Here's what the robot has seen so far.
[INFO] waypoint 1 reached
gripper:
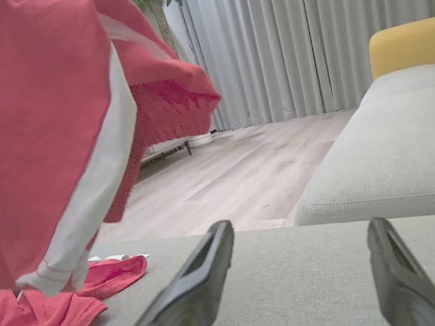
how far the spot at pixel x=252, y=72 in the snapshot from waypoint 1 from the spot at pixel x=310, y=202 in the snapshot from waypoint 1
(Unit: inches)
135.3 in

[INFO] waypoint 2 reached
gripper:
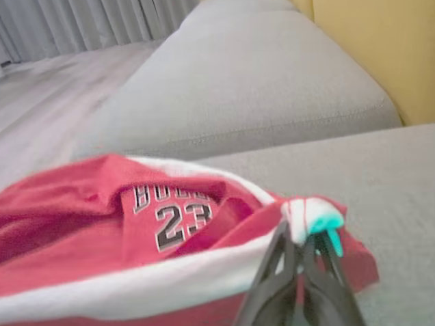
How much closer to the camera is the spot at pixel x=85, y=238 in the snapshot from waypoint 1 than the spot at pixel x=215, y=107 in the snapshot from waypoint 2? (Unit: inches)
15.6 in

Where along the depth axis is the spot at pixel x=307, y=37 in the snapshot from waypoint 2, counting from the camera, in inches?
35.1 in

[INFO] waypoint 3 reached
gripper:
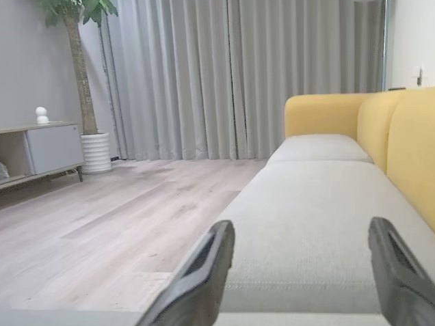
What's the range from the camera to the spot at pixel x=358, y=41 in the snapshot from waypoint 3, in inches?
128.0 in

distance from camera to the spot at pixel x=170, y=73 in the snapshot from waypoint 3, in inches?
152.1 in

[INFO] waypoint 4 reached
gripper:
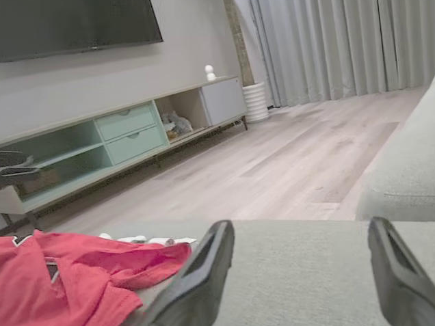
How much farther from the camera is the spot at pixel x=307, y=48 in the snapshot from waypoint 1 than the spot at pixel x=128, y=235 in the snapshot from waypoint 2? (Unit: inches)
129.7 in

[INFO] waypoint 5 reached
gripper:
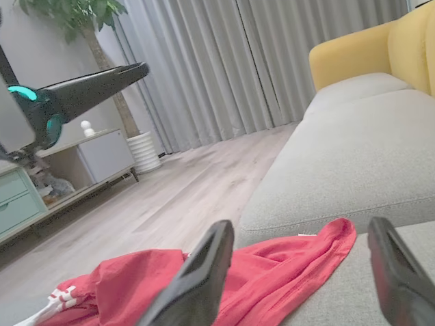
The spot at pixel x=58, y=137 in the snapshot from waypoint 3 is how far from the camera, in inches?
113.7 in

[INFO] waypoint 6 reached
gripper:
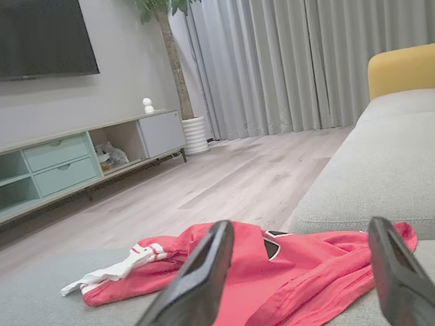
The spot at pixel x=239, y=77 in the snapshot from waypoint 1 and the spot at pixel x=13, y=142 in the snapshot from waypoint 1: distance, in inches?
153.5 in

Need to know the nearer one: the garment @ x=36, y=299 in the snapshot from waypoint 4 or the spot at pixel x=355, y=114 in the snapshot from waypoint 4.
the garment @ x=36, y=299 in the snapshot from waypoint 4

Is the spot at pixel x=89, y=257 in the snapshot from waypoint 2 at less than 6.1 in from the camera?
no

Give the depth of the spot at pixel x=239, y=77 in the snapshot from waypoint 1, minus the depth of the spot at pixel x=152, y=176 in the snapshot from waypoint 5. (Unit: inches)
28.8 in

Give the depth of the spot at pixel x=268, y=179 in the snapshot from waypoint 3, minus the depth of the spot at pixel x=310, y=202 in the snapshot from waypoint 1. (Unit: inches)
22.1 in

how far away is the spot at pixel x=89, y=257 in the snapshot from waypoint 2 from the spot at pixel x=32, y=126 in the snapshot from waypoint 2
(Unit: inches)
74.3 in

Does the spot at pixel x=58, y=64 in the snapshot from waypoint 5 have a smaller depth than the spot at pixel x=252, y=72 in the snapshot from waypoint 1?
yes

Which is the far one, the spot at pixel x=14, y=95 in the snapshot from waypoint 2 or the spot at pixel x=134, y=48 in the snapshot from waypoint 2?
the spot at pixel x=134, y=48 in the snapshot from waypoint 2

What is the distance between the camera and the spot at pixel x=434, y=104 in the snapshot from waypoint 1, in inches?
37.4 in

